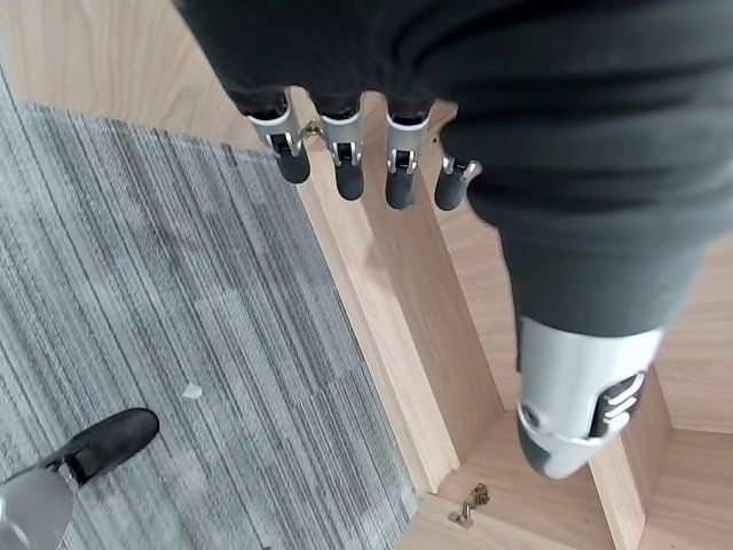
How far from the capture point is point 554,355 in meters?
0.071

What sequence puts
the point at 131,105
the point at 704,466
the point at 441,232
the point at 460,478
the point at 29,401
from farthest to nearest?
the point at 441,232
the point at 460,478
the point at 704,466
the point at 131,105
the point at 29,401

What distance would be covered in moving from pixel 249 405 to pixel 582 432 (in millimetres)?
643

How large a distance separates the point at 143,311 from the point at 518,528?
73.6cm

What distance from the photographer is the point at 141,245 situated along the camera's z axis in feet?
1.887

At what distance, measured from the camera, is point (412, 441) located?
0.782 m

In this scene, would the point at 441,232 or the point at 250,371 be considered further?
the point at 441,232

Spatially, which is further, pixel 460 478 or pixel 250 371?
pixel 460 478

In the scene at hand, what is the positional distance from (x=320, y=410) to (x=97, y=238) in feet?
1.571

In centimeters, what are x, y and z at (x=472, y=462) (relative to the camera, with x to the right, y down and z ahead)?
(22.8, 39.0, 83.6)

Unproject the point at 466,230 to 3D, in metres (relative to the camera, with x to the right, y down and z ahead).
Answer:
(0.224, -0.158, 0.869)

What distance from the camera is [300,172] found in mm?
168

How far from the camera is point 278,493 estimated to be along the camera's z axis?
642mm

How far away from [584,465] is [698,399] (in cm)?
25.3

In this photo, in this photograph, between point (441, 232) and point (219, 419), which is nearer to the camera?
point (219, 419)

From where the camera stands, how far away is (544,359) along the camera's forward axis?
73 millimetres

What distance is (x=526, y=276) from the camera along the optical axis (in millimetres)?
67

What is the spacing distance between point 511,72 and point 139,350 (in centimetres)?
63.7

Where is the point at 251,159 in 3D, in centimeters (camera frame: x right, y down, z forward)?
(-25.1, -27.6, 72.8)

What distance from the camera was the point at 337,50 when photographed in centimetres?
6.6

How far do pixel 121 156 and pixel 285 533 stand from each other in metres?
0.698

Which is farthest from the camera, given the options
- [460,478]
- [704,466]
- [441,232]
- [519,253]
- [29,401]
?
[441,232]

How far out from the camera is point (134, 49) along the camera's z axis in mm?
432
